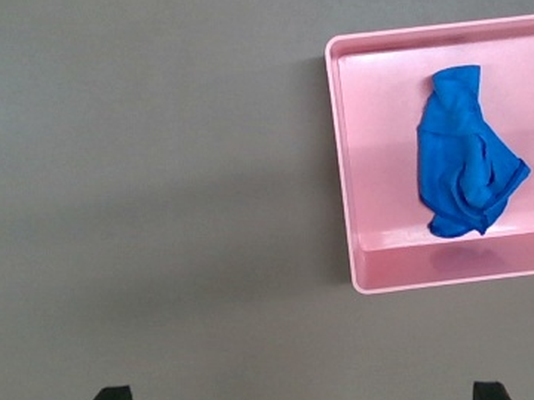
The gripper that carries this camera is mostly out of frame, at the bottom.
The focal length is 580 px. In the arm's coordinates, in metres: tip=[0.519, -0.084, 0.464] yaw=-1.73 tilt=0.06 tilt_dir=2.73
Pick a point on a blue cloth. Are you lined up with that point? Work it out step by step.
Blue cloth: at (467, 177)
Where the gripper would land: (333, 167)
Offset right in the image ≈ 0.137 m
Offset up in the image ≈ -0.006 m
Image right, in the arm's axes = (cos(yaw), sin(yaw)) = (cos(-1.73), sin(-1.73)) = (-0.159, -0.987)
Image up, in the arm's axes = (-sin(yaw), cos(yaw)) = (0.987, -0.159)
Move = offset right × image right + offset up × image up = 0.137 × (-0.159, -0.987) + (-0.006) × (0.987, -0.159) = (-0.028, -0.134) m
New position = tip + move = (0.519, -0.084) + (-0.028, -0.134) = (0.491, -0.218) m
Length of the move = √((-0.028)² + (-0.134)²) = 0.137 m
Lined up (within 0.02 m)? 0.137 ≥ 0.02, so no
